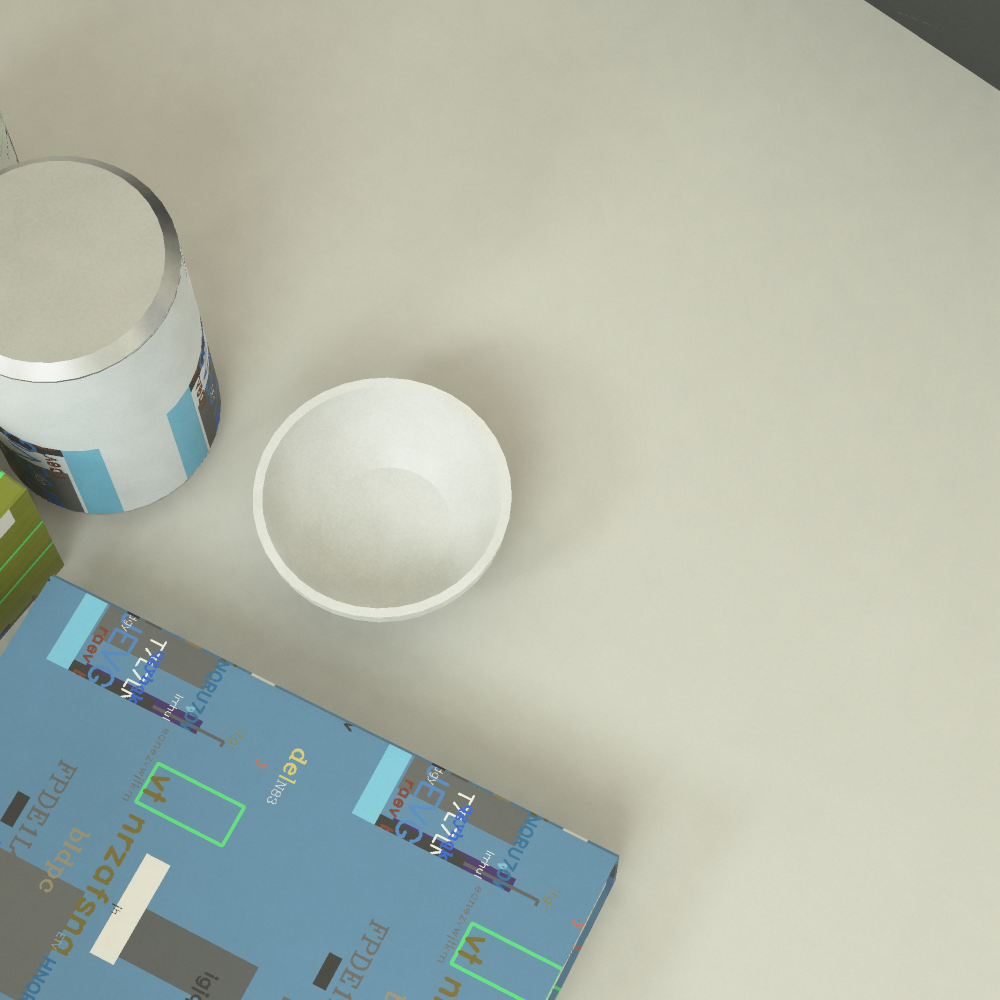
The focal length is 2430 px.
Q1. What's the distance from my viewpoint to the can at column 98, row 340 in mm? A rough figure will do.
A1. Approximately 695 mm.

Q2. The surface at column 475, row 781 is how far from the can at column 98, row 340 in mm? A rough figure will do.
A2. Approximately 182 mm.

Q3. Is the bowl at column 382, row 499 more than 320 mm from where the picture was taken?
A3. Yes.

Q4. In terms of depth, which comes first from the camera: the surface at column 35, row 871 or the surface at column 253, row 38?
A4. The surface at column 35, row 871.

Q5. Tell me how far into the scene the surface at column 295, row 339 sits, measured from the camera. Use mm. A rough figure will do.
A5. Approximately 817 mm.

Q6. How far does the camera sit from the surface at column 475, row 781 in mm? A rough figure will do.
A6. Approximately 759 mm.

